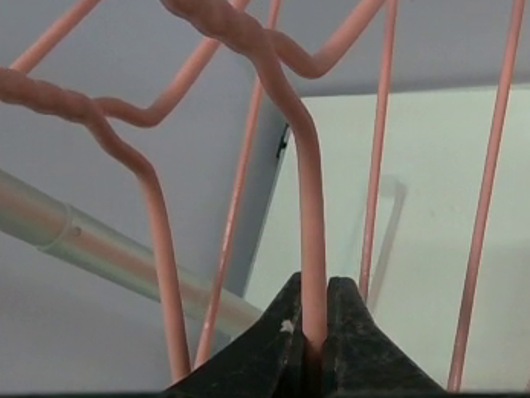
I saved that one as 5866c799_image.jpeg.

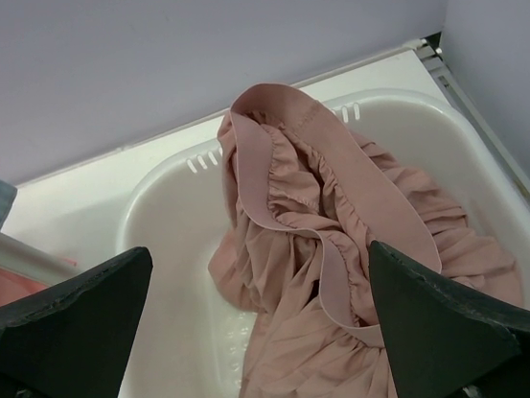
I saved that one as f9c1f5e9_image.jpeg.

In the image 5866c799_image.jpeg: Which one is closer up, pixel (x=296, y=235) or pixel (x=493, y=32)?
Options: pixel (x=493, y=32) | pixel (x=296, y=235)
pixel (x=493, y=32)
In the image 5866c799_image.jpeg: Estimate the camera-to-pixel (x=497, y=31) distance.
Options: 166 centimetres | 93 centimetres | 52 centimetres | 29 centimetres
52 centimetres
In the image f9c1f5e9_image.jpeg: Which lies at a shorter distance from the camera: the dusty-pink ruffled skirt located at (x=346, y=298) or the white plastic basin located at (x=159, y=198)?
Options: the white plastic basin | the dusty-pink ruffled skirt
the dusty-pink ruffled skirt
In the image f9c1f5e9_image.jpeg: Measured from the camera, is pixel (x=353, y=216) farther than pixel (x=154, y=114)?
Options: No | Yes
No
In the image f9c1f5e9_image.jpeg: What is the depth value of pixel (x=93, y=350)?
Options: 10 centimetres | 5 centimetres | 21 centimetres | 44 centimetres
10 centimetres
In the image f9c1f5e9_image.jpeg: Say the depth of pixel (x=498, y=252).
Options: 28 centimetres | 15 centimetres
28 centimetres
